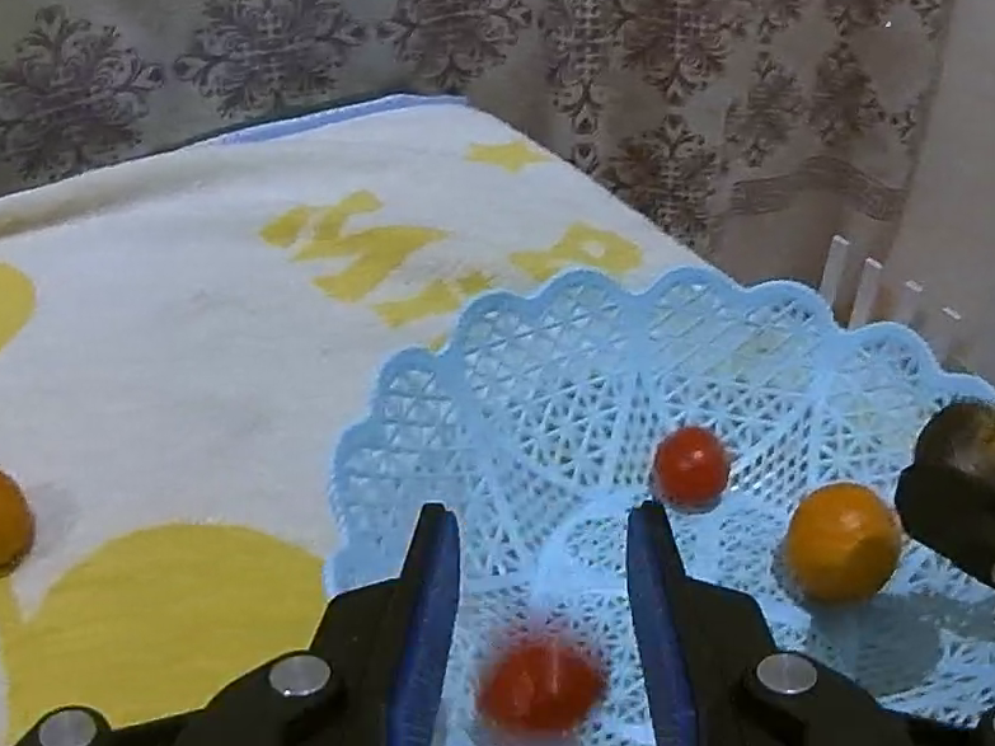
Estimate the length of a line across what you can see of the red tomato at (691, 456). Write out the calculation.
Physical size: about 2.7 cm
Edge pixels: (691, 426), (691, 507)
Apparent size = 507 - 426 = 81 px
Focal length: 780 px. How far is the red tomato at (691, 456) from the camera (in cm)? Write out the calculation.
Distance from the camera = focal length * physical size / apparent size = 780 * 2.7 / 81 = 26.0 cm
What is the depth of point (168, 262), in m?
0.366
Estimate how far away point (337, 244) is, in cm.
36.7
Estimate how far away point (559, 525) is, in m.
0.250
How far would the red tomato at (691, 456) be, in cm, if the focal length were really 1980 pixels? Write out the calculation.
Distance from the camera = focal length * physical size / apparent size = 1980 * 2.7 / 81 = 66.0 cm
